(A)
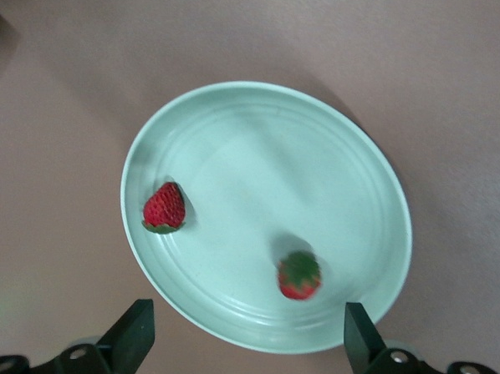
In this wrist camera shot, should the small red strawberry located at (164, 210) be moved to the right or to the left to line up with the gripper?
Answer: right
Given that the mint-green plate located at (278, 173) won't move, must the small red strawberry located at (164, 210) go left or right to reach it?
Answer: right
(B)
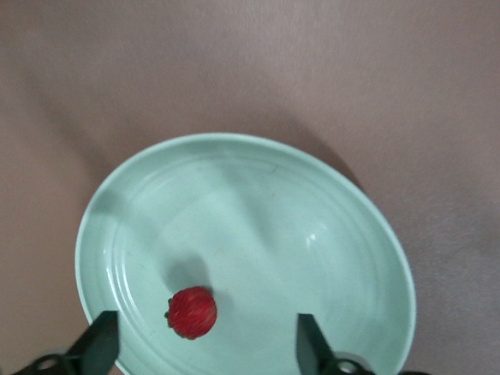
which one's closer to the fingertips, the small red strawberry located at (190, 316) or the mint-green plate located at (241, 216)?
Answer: the small red strawberry
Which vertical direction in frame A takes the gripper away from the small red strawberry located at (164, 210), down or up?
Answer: down
